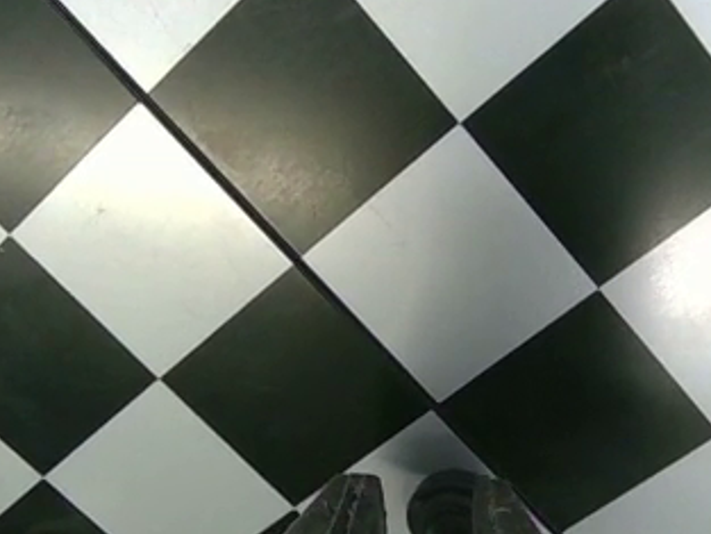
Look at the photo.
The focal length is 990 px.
measured depth of the point at <396, 280>: 14.9 cm
camera-to-point at <89, 144> distance: 15.1 cm
depth of the point at <266, 355>: 15.8 cm
the point at <48, 428> ↔ the point at <266, 355> distance: 4.2 cm
lens-to-point at <323, 323> distance: 15.4 cm
the point at <48, 428> distance from viewpoint: 17.1 cm
